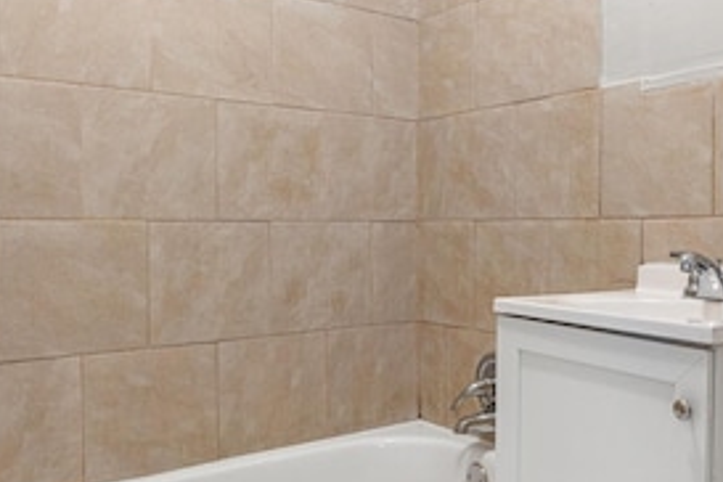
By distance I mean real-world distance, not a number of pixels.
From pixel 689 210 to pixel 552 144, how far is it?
16.8 inches

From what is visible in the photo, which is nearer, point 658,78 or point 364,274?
point 658,78

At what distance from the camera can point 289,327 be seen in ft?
6.86

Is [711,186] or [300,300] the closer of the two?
[711,186]

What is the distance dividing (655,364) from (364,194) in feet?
4.12

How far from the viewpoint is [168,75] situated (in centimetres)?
191

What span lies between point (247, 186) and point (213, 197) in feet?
0.30

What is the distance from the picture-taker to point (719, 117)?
1380 millimetres

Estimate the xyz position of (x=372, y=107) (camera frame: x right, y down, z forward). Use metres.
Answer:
(0.04, -0.38, 2.20)

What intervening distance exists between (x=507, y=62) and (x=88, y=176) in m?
1.02

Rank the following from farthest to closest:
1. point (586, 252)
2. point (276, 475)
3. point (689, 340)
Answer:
point (276, 475) > point (586, 252) > point (689, 340)

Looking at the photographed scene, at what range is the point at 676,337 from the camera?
1.00 m

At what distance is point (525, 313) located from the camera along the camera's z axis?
1.29m

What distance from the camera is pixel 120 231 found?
1.87 meters

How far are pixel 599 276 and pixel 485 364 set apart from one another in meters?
0.42

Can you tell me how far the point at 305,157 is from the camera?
2.10 m

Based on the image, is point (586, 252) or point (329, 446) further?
point (329, 446)

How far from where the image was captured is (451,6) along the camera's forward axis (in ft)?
6.92

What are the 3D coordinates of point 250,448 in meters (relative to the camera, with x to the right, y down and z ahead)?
(-0.27, 0.54, 2.06)

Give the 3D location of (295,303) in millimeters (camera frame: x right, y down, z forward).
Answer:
(-159, 165, 2095)

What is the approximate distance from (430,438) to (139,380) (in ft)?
2.52

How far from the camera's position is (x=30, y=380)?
1801 mm

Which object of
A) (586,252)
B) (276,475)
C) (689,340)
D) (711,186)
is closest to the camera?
(689,340)
